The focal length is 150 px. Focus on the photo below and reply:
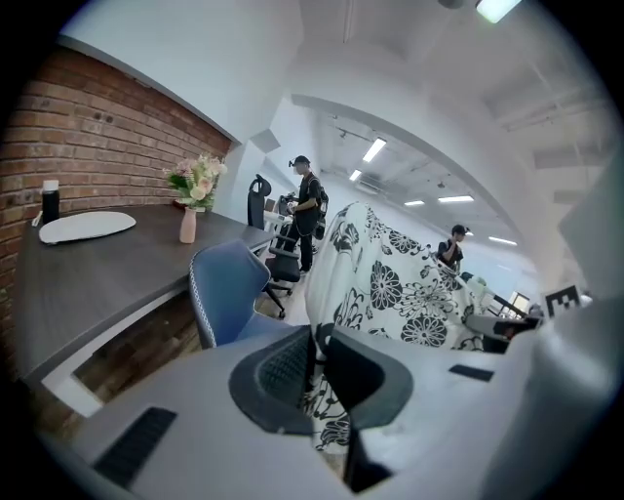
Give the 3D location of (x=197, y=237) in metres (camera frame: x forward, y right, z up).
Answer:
(0.584, -0.537, 0.060)

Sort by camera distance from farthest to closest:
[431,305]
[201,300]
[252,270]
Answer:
[252,270], [201,300], [431,305]

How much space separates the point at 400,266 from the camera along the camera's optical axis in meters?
0.256

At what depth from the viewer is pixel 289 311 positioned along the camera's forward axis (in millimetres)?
1426

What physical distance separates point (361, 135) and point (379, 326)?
4.221m

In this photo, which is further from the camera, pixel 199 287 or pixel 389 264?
pixel 199 287

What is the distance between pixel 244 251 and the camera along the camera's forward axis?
2.043 ft

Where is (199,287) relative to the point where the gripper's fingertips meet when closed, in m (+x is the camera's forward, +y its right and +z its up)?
(0.230, -0.319, -0.048)

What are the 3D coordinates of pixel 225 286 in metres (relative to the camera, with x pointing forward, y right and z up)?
(0.462, -0.302, -0.125)

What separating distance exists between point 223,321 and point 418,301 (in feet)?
1.823

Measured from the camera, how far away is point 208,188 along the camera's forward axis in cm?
39.7

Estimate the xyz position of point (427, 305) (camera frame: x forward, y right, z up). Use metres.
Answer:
(0.221, 0.210, -0.100)

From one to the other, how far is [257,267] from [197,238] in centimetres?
31.9

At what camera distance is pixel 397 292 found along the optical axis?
232mm

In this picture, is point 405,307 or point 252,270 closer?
point 405,307

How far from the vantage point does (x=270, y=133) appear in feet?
4.085

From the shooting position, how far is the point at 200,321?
30.6 centimetres

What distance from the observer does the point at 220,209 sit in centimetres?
136.2

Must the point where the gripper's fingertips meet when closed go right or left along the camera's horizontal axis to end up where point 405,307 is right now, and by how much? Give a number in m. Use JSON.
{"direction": "right", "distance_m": 0.152}

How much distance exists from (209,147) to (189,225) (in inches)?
42.11

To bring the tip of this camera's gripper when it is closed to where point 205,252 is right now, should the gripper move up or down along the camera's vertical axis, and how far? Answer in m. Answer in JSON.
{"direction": "up", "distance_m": 0.048}

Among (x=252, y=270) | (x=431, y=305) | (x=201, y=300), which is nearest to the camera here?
(x=431, y=305)

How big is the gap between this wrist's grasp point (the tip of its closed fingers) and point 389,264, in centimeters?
19.9

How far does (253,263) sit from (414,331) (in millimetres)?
663

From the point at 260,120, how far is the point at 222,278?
5.204 feet

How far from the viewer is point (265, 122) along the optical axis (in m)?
1.156
